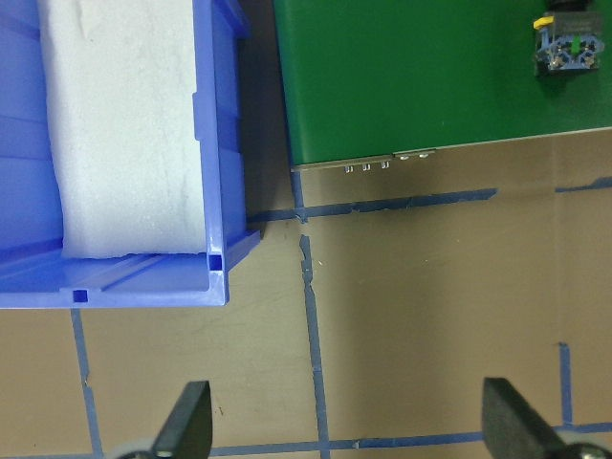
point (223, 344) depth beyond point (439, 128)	10.9 cm
